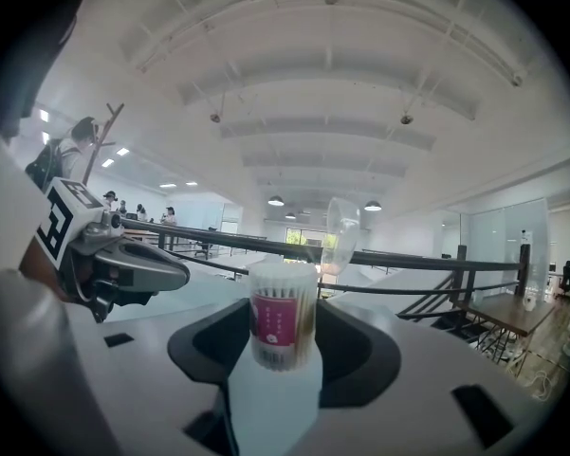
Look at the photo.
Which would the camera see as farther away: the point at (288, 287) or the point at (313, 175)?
My answer is the point at (313, 175).
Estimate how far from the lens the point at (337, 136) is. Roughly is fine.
About 3.2 metres.
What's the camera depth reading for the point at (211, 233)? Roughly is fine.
Roughly 1.0 metres.
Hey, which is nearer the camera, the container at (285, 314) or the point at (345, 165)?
Going with the container at (285, 314).
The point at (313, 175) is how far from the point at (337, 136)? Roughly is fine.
roughly 1.9 metres
